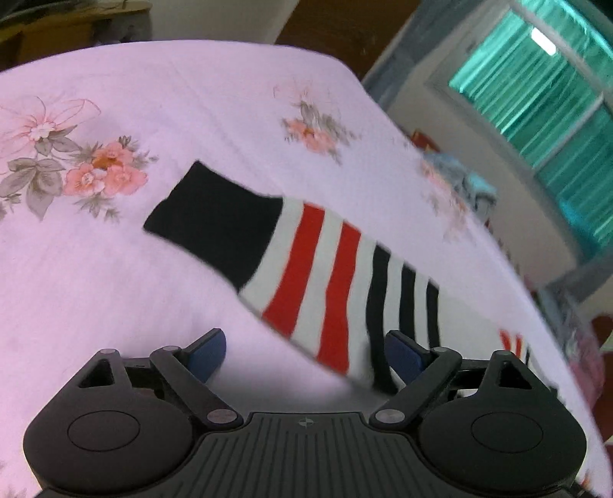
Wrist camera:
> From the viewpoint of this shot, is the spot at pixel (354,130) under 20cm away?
No.
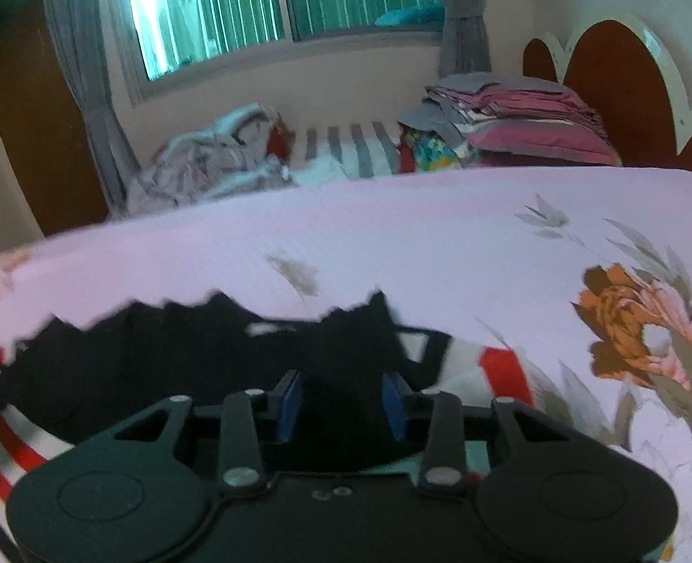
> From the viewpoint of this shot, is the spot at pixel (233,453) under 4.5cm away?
No.
